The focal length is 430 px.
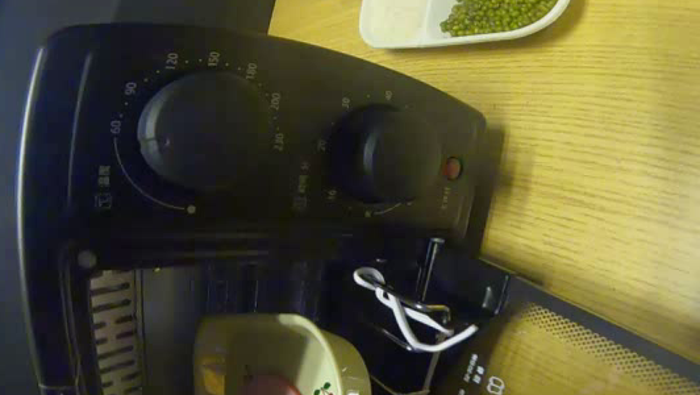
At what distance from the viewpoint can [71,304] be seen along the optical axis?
10.0 cm

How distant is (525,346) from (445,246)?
0.061 meters

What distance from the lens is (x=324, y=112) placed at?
5.48 inches

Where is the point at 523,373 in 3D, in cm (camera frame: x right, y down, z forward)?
(6.9, 7.4, 14.1)

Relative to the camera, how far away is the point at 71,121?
0.093 m

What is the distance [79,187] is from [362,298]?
0.120 m

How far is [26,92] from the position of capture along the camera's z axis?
0.277 feet

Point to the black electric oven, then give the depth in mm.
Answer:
(238, 145), 116 mm

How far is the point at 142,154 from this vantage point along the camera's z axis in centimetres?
10.5

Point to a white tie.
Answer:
(409, 310)

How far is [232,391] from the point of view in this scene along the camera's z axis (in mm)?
177

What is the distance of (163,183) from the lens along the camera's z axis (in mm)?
112

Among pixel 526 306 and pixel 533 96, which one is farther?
pixel 533 96

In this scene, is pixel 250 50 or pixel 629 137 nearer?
pixel 250 50

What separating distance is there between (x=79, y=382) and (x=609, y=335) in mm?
170

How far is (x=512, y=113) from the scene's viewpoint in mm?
198

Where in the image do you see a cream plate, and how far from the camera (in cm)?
[278, 370], 15.7 cm

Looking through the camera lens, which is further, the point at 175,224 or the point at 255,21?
the point at 255,21

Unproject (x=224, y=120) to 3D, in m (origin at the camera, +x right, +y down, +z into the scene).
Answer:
(-0.034, -0.025, 0.112)

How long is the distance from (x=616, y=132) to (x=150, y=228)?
179 millimetres
